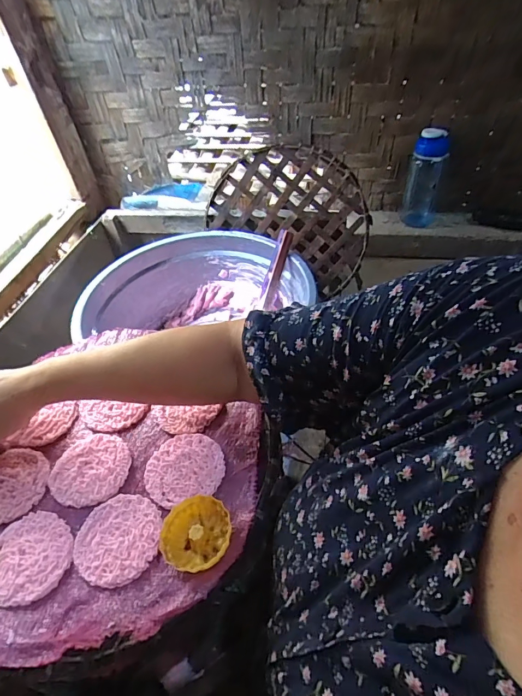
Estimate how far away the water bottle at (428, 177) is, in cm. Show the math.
Endpoints: (437, 127), (412, 227)
Real size ≈ 21.6 cm
Apparent size = √((437 - 412)² + (227 - 127)²) = 103 px
Focal length ≈ 400 px
Distance = focal length · real size / apparent size = 400 · 21.6 / 103 = 83.9 cm
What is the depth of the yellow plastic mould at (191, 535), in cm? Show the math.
Endpoints: (196, 495), (196, 573)
Real size ≈ 6.9 cm
Apparent size = 573 - 495 = 78 px
Distance = focal length · real size / apparent size = 400 · 6.9 / 78 = 35.4 cm
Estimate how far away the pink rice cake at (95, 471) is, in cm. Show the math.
Endpoints: (50, 472), (128, 472)
Real size ≈ 8.1 cm
Apparent size = 128 - 50 = 78 px
Distance = focal length · real size / apparent size = 400 · 8.1 / 78 = 41.5 cm
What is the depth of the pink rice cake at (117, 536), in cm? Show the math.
Endpoints: (119, 494), (119, 587)
Real size ≈ 8.5 cm
Apparent size = 587 - 494 = 93 px
Distance = focal length · real size / apparent size = 400 · 8.5 / 93 = 36.6 cm
